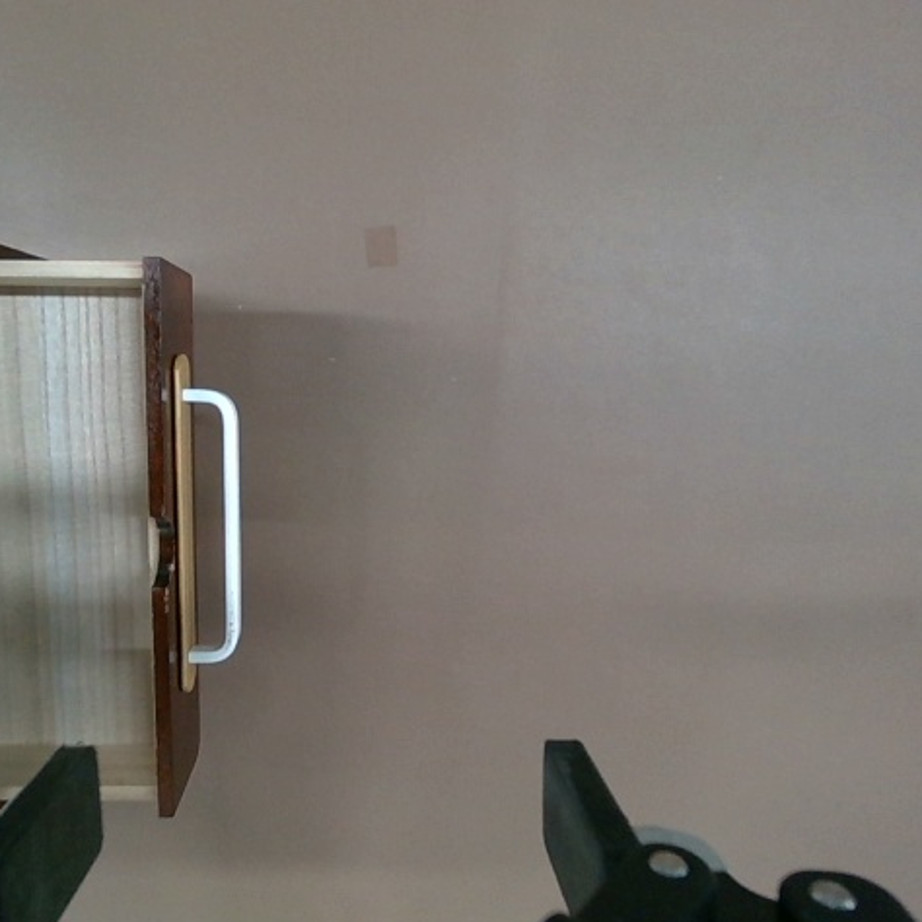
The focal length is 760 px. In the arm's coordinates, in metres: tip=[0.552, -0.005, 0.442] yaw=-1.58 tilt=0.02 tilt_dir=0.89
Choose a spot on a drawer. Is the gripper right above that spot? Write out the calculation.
Drawer: at (57, 535)
Spot straight below the gripper: (362, 458)
Error right in the image ≈ -0.182 m
Error up in the image ≈ -0.027 m
Image right, in the arm's axes = (cos(yaw), sin(yaw)) = (cos(-1.58), sin(-1.58)) = (-0.009, -1.000)
Image up, in the arm's axes = (-sin(yaw), cos(yaw)) = (1.000, -0.009)
Move = error right × image right + error up × image up = -0.182 × (-0.009, -1.000) + (-0.027) × (1.000, -0.009) = (-0.025, 0.182) m
New position = tip + move = (0.552, -0.005) + (-0.025, 0.182) = (0.527, 0.177) m
Distance to move = √((-0.025)² + 0.182²) = 0.184 m
Lined up (within 0.02 m)? 0.184 ≥ 0.02, so no
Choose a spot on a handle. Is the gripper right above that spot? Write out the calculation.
Handle: at (232, 528)
Spot straight below the gripper: (362, 458)
Error right in the image ≈ -0.081 m
Error up in the image ≈ -0.029 m
Image right, in the arm's axes = (cos(yaw), sin(yaw)) = (cos(-1.58), sin(-1.58)) = (-0.009, -1.000)
Image up, in the arm's axes = (-sin(yaw), cos(yaw)) = (1.000, -0.009)
Move = error right × image right + error up × image up = -0.081 × (-0.009, -1.000) + (-0.029) × (1.000, -0.009) = (-0.028, 0.081) m
New position = tip + move = (0.552, -0.005) + (-0.028, 0.081) = (0.524, 0.076) m
Distance to move = √((-0.028)² + 0.081²) = 0.086 m
Lined up (within 0.02 m)? 0.086 ≥ 0.02, so no
